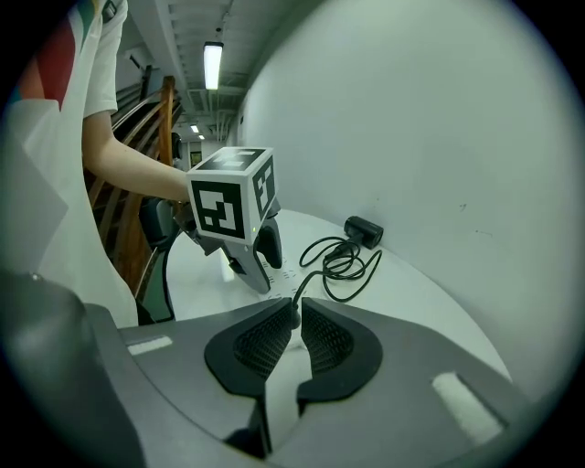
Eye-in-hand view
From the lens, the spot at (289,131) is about 31 in away.
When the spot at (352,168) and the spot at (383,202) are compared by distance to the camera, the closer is the spot at (383,202).
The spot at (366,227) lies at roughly 16 in from the camera.
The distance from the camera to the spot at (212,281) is 10 in.
